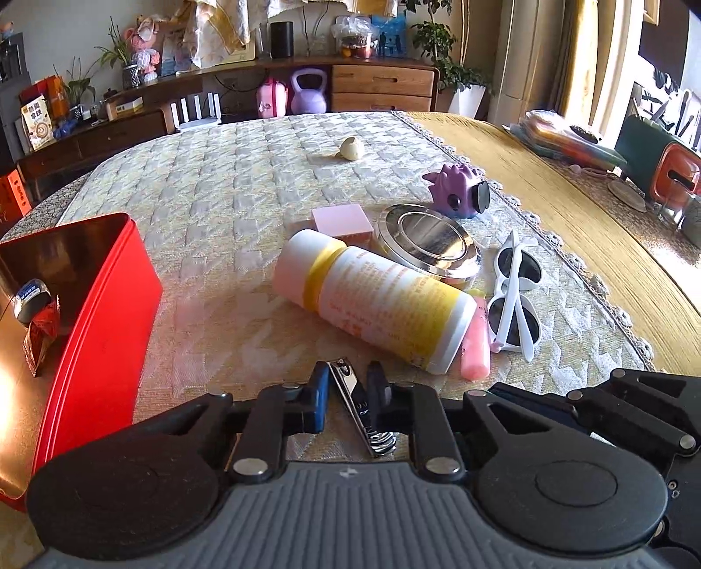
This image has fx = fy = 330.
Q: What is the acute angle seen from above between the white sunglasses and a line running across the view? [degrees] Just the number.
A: 65
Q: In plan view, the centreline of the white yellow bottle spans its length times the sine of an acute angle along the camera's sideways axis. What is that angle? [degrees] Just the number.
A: 60
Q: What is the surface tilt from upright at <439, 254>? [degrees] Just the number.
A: 79
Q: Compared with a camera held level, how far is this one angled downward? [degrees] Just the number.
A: 45
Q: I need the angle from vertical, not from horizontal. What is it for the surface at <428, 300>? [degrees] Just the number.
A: 79
